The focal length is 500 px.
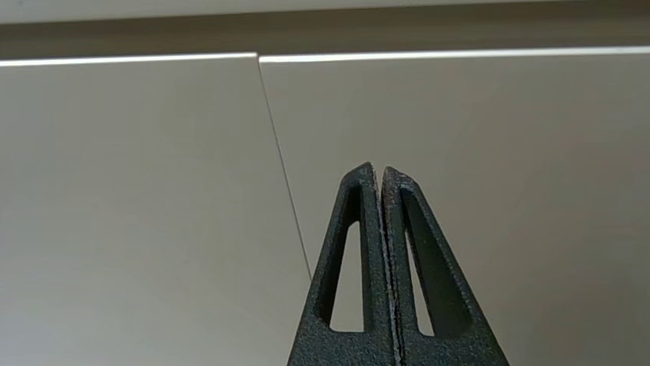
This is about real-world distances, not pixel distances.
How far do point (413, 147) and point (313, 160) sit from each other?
0.214 ft

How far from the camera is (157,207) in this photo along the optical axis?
380 mm

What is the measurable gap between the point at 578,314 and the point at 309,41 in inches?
12.41

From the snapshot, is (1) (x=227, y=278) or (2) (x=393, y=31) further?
(1) (x=227, y=278)

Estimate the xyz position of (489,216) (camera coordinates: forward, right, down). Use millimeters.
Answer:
(338, 112, 23)

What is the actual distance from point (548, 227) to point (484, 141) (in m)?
0.092

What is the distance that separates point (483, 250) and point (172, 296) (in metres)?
0.288

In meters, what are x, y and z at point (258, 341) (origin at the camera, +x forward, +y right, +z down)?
(0.517, -0.069, 0.166)

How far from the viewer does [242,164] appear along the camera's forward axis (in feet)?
1.102

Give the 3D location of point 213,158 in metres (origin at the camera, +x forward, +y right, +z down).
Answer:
(0.335, -0.074, -0.016)

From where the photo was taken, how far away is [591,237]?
0.339 meters

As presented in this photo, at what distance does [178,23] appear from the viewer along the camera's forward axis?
0.283m

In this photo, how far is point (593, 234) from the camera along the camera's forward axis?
0.338m

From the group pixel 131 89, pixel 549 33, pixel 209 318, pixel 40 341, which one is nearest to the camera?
pixel 549 33

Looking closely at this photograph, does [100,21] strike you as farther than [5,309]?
No

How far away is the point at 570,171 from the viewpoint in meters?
0.302

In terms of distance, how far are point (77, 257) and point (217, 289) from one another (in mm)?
126

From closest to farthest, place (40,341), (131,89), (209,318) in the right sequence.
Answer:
1. (131,89)
2. (209,318)
3. (40,341)

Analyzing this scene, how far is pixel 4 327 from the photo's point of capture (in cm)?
57.0

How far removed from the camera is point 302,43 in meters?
0.279

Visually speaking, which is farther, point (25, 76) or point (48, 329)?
point (48, 329)

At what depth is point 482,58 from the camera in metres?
0.261

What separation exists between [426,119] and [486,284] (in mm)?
169
